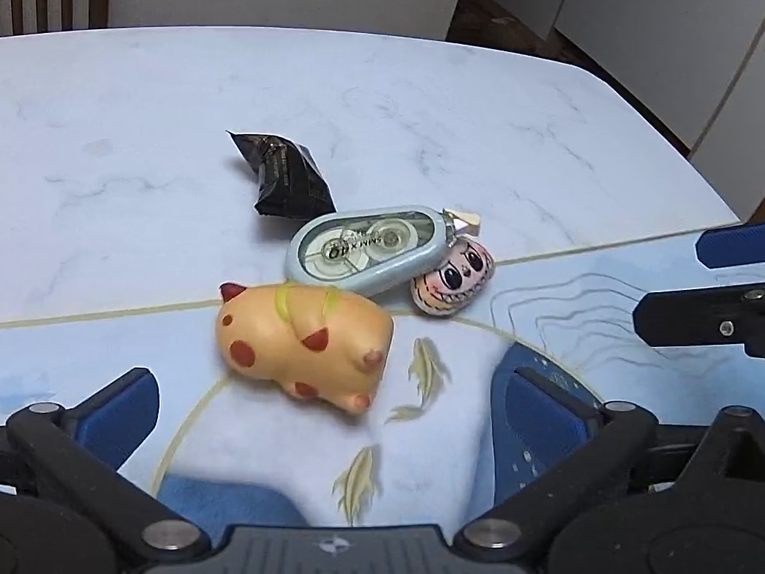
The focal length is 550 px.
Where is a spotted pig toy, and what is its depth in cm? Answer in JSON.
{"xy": [316, 340], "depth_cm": 21.1}
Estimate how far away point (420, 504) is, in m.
0.212
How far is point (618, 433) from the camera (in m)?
0.085
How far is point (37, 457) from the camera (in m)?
0.075
